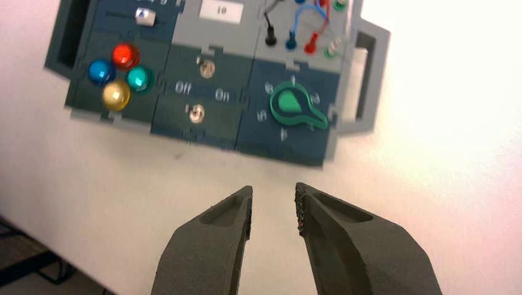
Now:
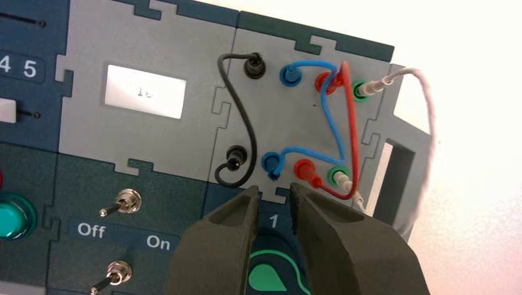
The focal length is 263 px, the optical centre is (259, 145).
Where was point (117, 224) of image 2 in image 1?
[199, 84]
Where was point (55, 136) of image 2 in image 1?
[170, 34]
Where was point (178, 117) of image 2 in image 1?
[238, 22]
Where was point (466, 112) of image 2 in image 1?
[426, 51]
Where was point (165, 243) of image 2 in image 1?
[226, 96]
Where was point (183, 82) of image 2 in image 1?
[242, 4]
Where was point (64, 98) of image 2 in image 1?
[179, 13]
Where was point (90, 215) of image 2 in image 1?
[184, 79]
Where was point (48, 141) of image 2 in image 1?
[166, 36]
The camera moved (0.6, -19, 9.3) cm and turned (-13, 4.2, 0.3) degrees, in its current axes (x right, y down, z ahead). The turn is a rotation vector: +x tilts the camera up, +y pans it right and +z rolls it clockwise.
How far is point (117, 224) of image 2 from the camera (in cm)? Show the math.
In image 1: (199, 84)
Lens distortion: small
Corrected for the turn = (199, 84) rotated by (13, -4.2, -0.3) degrees = (172, 15)
Shift in y = 15 − 224 = -209 px
Pixels from centre = 15 − 145 = -130 px
Depth = (focal length × move down − pixels from centre × move ahead) / shift = (263 × (-19) − (-130) × 9.3) / (-209) = (-4997 − (-1209)) / (-209) = -3788 / (-209) = 18.1 cm
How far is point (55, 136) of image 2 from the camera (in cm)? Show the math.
In image 1: (170, 34)
Lens distortion: small
Corrected for the turn = (170, 34) rotated by (13, -4.2, -0.3) degrees = (133, -50)
Shift in y = -50 − 136 = -186 px
Pixels from centre = -50 − 145 = -195 px
Depth = (focal length × move down − pixels from centre × move ahead) / shift = (263 × (-19) − (-195) × 9.3) / (-186) = (-4997 − (-1813.5)) / (-186) = -3183.5 / (-186) = 17.1 cm
